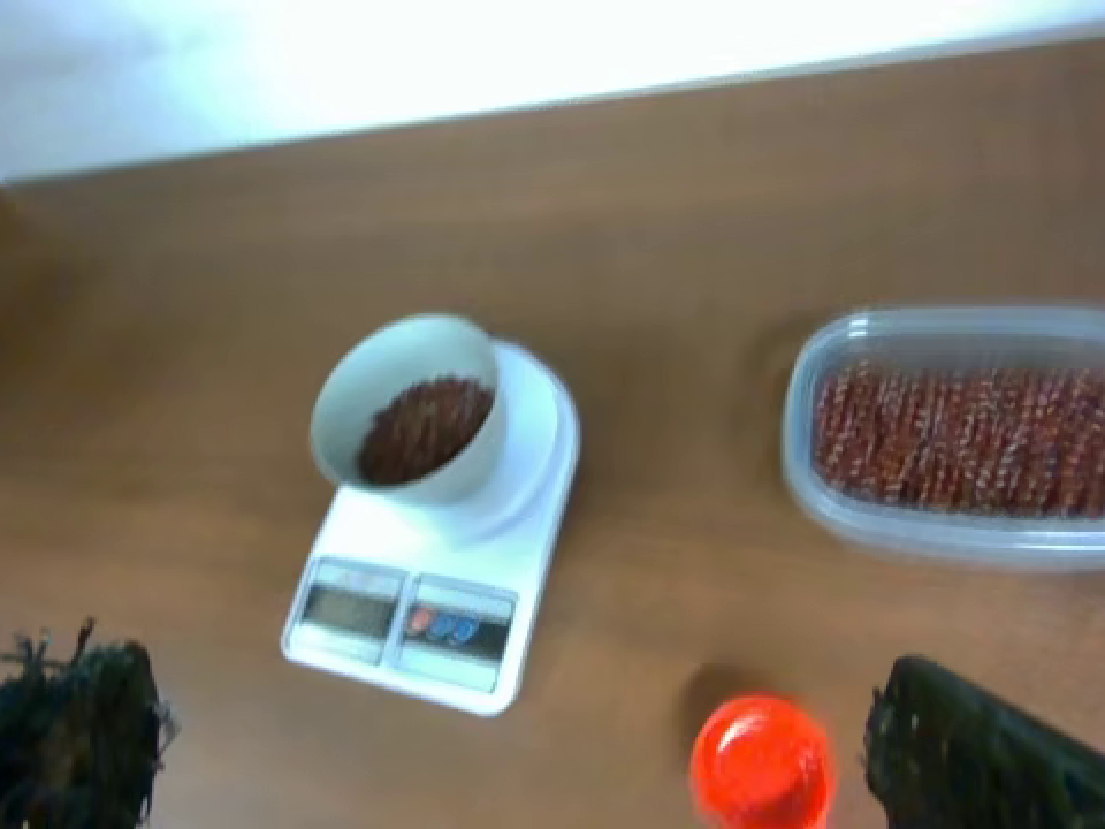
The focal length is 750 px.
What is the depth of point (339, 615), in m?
0.450
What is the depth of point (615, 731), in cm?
38.2
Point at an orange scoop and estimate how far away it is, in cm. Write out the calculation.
Pixel: (758, 758)
Opposite edges: (691, 762), (829, 762)
Apparent span = 829 - 691 = 138 px
True span ≈ 5.9 cm
Distance from the camera = focal length · true span / apparent span = 750 · 5.9 / 138 = 32.1 cm
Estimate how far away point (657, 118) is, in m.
0.624
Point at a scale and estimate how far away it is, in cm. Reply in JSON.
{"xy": [417, 602], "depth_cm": 43.6}
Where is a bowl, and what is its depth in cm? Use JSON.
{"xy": [431, 346], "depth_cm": 47.5}
